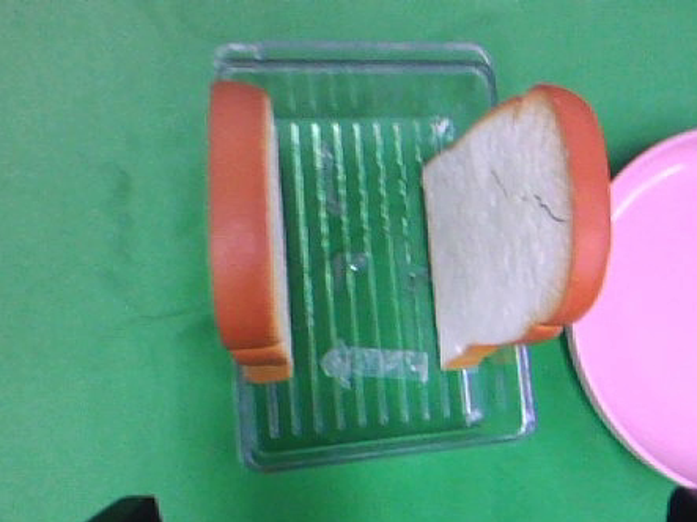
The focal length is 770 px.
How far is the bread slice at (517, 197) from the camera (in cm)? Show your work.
True size ≈ 10.0 cm
Edges: (508, 101), (531, 342)
Size in pixels = √((531 − 508)² + (342 − 101)²) = 242 px
Distance from the camera = focal length × true size / size in pixels = 770 × 10.0 / 242 = 31.8 cm
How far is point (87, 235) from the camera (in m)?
0.370
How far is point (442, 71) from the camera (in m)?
0.384
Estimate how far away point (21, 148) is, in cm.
36.8
